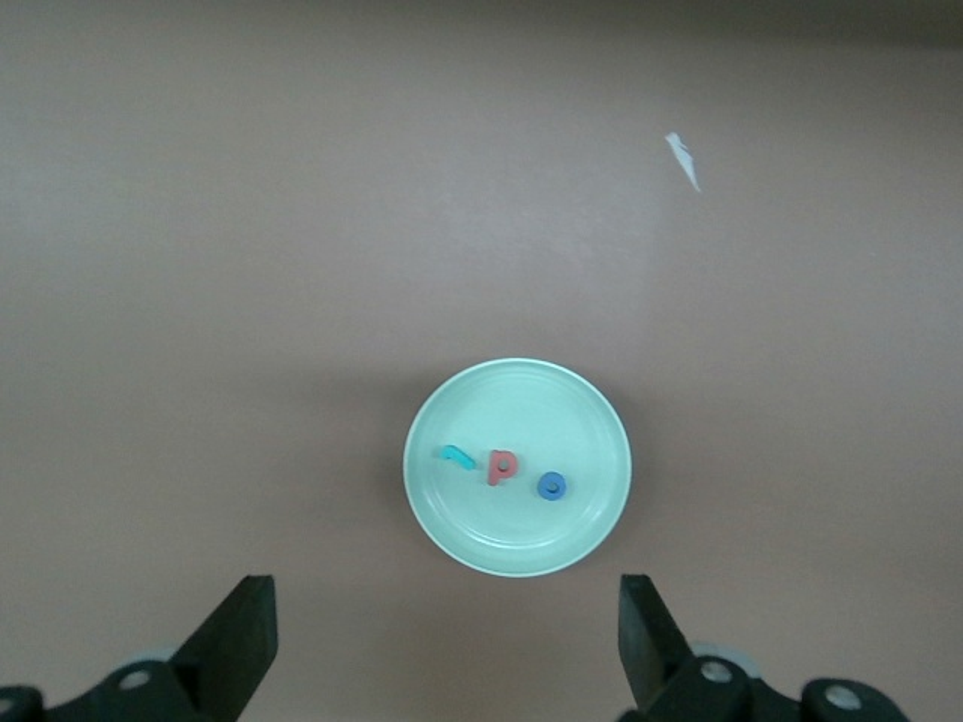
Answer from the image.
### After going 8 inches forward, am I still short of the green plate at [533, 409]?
Yes

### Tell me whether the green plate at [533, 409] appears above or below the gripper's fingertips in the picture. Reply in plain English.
In the picture, the green plate at [533, 409] is above the gripper's fingertips.

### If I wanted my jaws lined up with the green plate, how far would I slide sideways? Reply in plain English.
2.0 inches to the right to line up with the green plate.

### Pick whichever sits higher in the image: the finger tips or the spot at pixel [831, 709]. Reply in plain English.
In the image, the finger tips appear higher than the spot at pixel [831, 709].

